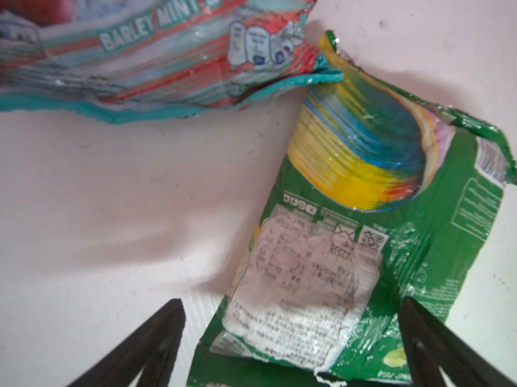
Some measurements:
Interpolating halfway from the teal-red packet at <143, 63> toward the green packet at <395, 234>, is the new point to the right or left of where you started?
right
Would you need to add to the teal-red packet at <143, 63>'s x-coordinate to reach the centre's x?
yes
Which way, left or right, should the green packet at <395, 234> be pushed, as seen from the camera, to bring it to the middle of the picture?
left
